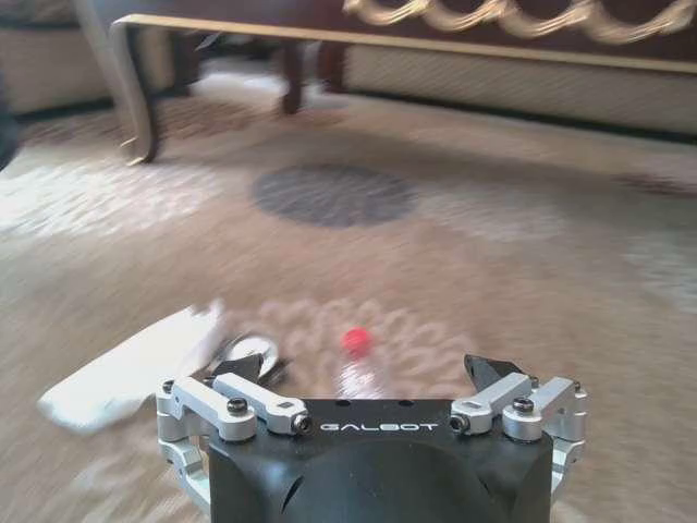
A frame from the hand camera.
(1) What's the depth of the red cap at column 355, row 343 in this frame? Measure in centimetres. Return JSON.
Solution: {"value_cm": 47.5}
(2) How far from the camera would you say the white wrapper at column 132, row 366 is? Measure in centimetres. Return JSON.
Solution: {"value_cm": 46.3}
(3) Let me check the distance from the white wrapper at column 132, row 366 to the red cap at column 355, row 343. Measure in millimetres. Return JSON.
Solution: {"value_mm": 246}
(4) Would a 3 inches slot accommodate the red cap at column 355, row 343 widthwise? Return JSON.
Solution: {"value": true}
